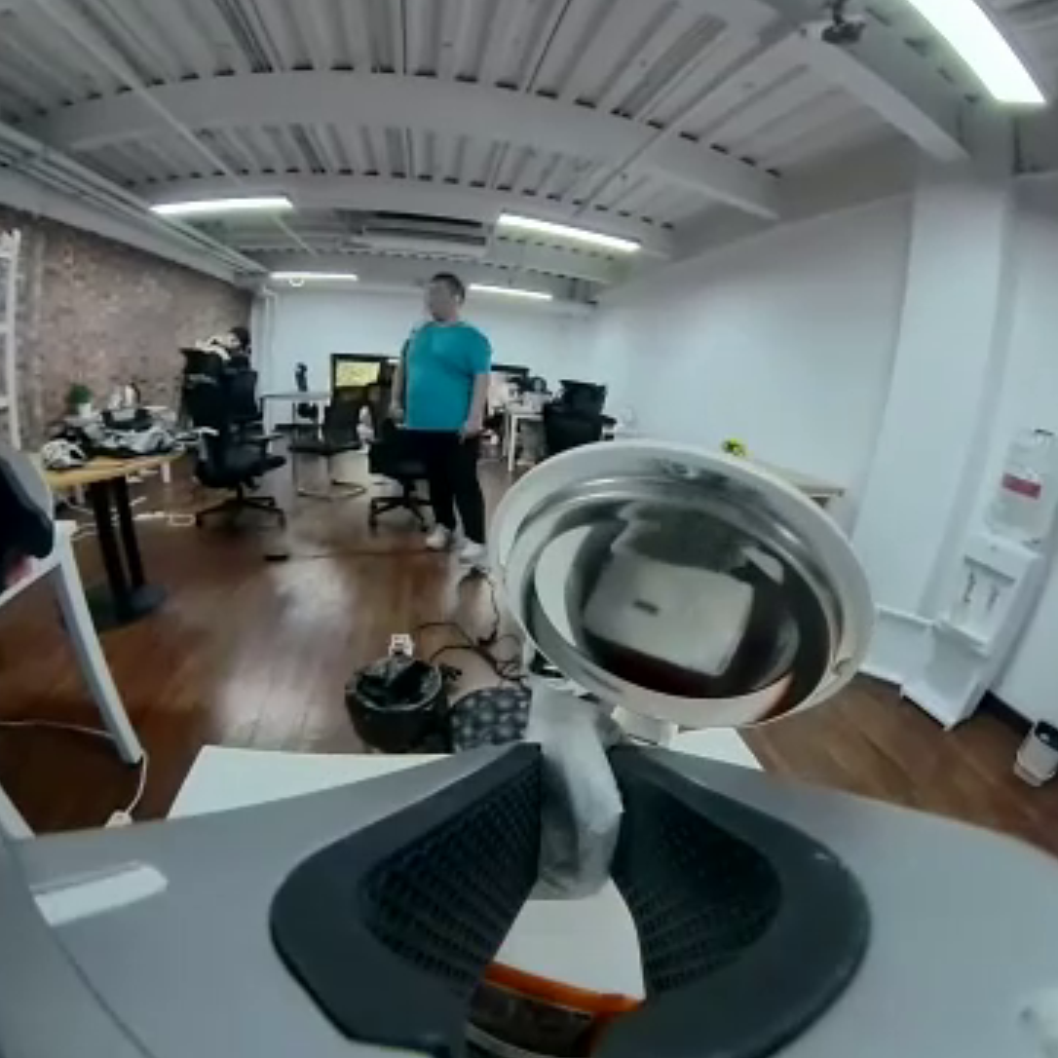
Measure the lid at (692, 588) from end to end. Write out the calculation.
True span ≈ 12.2 cm
Edge pixels: (488, 543), (871, 628)
Span in the image = √((871 − 488)² + (628 − 543)²) = 392 px
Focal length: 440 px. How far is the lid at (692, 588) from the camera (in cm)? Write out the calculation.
Distance from the camera = focal length × true span ÷ span in the image = 440 × 12.2 ÷ 392 = 13.7 cm
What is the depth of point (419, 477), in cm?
324.1
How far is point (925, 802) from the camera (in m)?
1.184
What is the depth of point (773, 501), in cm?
10.2
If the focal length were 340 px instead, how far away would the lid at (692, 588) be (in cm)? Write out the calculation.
Distance from the camera = focal length × true span ÷ span in the image = 340 × 12.2 ÷ 392 = 10.6 cm
